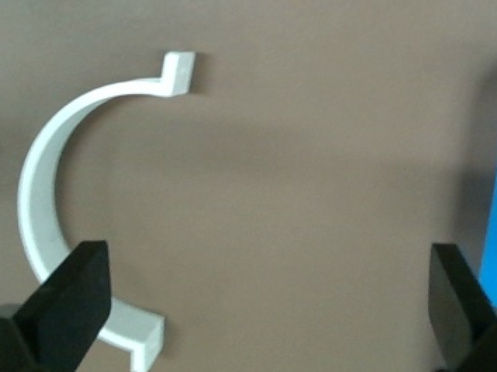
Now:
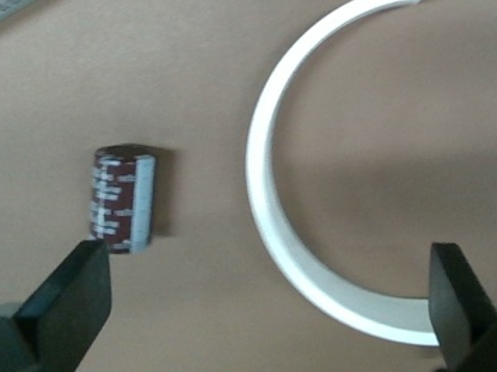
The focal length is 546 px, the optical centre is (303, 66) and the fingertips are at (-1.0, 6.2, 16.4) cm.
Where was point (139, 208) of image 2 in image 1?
out of view
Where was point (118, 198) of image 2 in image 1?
out of view
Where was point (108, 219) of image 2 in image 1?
out of view
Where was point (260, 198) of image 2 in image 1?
[23, 205]
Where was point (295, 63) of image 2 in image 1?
[67, 116]
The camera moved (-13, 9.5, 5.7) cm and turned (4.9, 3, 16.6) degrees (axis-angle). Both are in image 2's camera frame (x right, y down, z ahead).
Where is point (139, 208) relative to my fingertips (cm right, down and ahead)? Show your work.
In image 1: out of view, so can't triangulate
Estimated depth: about 25.4 cm
Right of the camera = (x - centre x) * depth / focal length = (139 - 303) * 25.4 / 546 = -7.6 cm
Down from the camera = (y - centre y) * depth / focal length = (208 - 66) * 25.4 / 546 = 6.6 cm
From the fingertips = (right, down, depth) - fingertips = (-7.6, 6.6, 25.4) - (-1.0, 6.2, 16.4) = (-6.6, 0.4, 9.0) cm
Between the fingers? no
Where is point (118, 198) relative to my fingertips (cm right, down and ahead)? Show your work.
In image 1: out of view, so can't triangulate
Estimated depth: about 25.1 cm
Right of the camera = (x - centre x) * depth / focal length = (118 - 303) * 25.1 / 546 = -8.5 cm
Down from the camera = (y - centre y) * depth / focal length = (198 - 66) * 25.1 / 546 = 6.1 cm
From the fingertips = (right, down, depth) - fingertips = (-8.5, 6.1, 25.1) - (-1.0, 6.2, 16.4) = (-7.5, -0.1, 8.7) cm
Between the fingers? no
